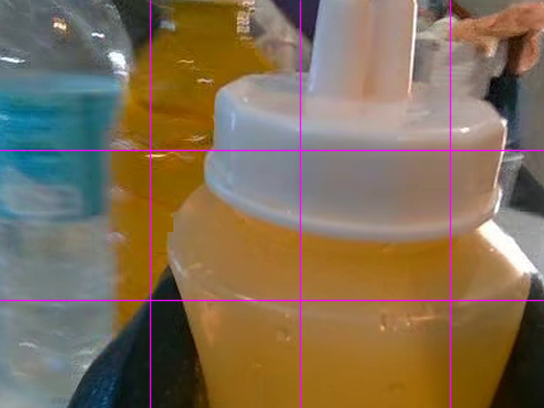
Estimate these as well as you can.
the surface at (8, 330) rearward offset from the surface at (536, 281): 6.8 inches
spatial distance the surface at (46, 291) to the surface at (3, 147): 2.5 inches
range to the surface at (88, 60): 7.6 inches
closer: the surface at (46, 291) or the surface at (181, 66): the surface at (181, 66)
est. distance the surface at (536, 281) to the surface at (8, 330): 9.3 inches
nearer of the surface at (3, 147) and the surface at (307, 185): the surface at (307, 185)
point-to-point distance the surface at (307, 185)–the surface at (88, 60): 6.4 inches
